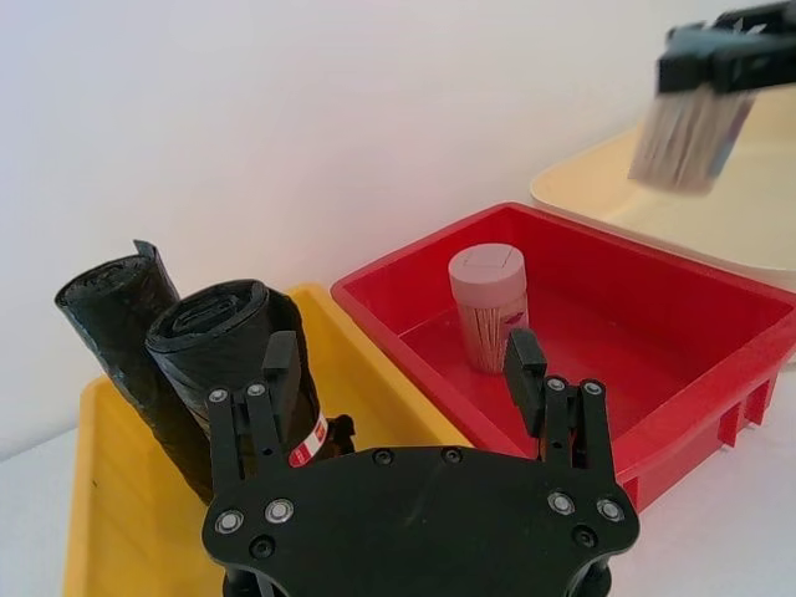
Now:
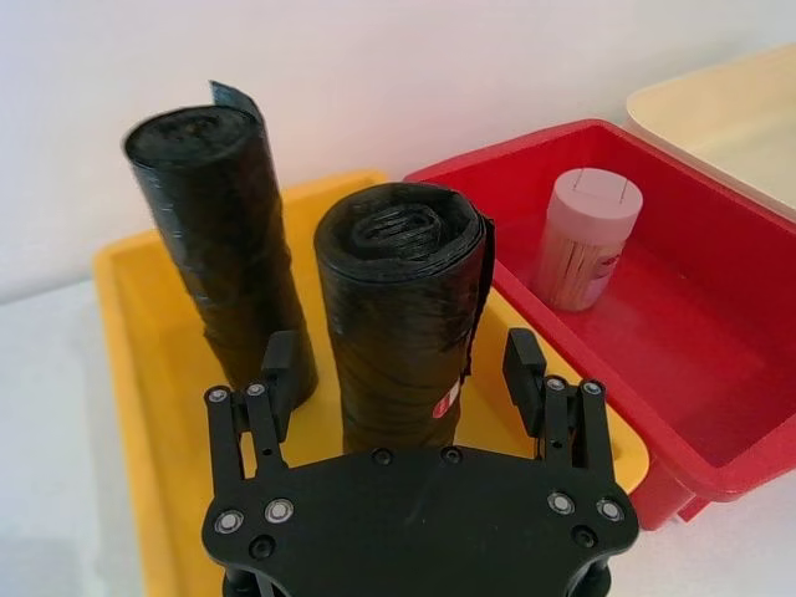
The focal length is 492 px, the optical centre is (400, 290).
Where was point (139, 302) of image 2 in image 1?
[123, 425]
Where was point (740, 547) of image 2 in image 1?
[660, 577]
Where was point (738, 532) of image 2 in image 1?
[658, 562]
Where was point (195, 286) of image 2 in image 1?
[126, 394]
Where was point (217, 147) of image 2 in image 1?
[115, 283]
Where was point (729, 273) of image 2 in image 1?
[640, 311]
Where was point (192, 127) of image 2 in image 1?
[106, 274]
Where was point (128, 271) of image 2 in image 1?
[110, 399]
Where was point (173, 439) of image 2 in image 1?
[130, 536]
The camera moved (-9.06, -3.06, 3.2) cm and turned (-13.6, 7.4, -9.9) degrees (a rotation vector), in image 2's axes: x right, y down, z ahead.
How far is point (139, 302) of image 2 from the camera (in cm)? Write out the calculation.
In image 1: (123, 425)
Lens distortion: small
Corrected for the turn = (123, 425) rotated by (13.6, -7.4, 9.9) degrees = (30, 254)
Parallax in x = 30 - 139 = -109 px
Pixels from centre = 30 - 400 = -370 px
Depth = (focal length * move right - pixels from centre * move ahead) / parallax = (492 * (-9.06) - (-370) * 3.2) / (-109) = (-4457.52 - (-1184)) / (-109) = -3273.52 / (-109) = 30.0 cm
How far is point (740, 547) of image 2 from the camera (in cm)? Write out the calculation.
In image 1: (660, 577)
Lens distortion: small
Corrected for the turn = (660, 577) rotated by (13.6, -7.4, 9.9) degrees = (527, 456)
Parallax in x = 527 - 740 = -213 px
Pixels from centre = 527 - 400 = 127 px
Depth = (focal length * move right - pixels from centre * move ahead) / parallax = (492 * (-9.06) - 127 * 3.2) / (-213) = (-4457.52 - 406.4) / (-213) = -4863.92 / (-213) = 22.8 cm
